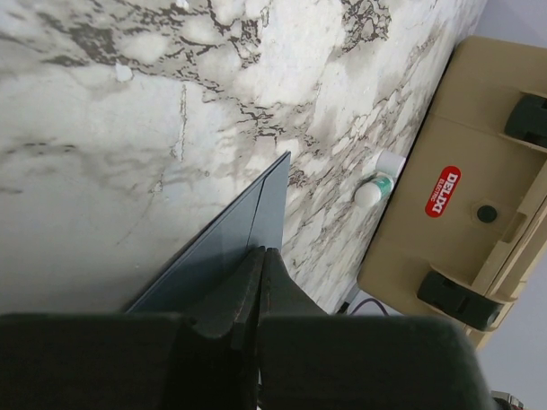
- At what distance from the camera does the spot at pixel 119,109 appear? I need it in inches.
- About 2.5in from the camera.
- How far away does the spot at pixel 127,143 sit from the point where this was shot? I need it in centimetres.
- Around 6.9cm.
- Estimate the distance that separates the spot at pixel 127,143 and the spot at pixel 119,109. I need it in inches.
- It comes to 0.3in.
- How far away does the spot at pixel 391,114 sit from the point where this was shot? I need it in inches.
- It's roughly 11.1in from the lens.
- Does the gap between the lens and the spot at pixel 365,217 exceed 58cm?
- no
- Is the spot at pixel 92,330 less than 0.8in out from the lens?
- no
